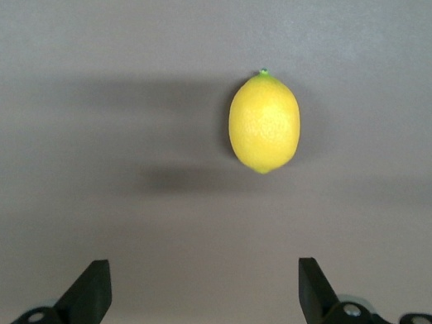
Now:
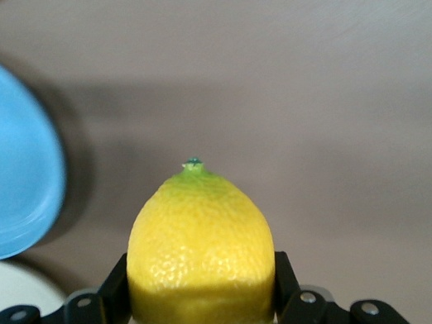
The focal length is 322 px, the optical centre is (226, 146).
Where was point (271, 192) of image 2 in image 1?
[37, 267]
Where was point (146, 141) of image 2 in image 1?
out of view
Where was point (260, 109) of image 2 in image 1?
[17, 210]
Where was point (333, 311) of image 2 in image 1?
on the gripper
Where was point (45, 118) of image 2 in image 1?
out of view
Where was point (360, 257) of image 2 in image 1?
[111, 316]
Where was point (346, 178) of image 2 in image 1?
[87, 259]
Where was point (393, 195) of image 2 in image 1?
[123, 272]
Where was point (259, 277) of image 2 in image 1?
moved
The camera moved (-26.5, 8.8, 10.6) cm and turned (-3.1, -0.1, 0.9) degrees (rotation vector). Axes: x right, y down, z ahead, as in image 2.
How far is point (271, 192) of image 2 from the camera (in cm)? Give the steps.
Same point in image 1: (37, 267)
Lens distortion: small
Without the rotation = (37, 267) rotated by (3.1, 0.1, -0.9) degrees = (43, 250)
Shift in x = 43 − 271 = -228 px
Pixels from centre = 43 − 226 = -183 px
Depth = (focal length × move right − pixels from centre × move ahead) ÷ shift = (322 × (-26.5) − (-183) × 10.6) ÷ (-228) = (-8533 − (-1939.8)) ÷ (-228) = -6593.2 ÷ (-228) = 28.9 cm
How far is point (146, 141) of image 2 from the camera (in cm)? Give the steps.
Same point in image 1: out of view, so can't triangulate
Depth ≈ 27.6 cm
